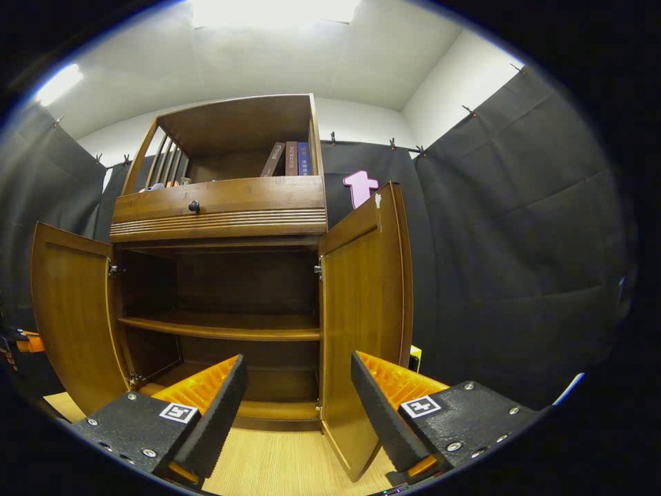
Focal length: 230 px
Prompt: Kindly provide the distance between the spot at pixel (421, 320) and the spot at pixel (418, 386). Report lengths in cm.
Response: about 113.5cm

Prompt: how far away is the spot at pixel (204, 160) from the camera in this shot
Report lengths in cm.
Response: about 89.5cm

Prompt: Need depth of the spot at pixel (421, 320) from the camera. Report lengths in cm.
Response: about 106.4cm

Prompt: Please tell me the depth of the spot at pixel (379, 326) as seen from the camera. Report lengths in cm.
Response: about 21.1cm

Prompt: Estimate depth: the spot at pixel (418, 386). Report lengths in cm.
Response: about 8.8cm

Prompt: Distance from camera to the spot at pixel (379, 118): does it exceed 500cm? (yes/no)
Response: no

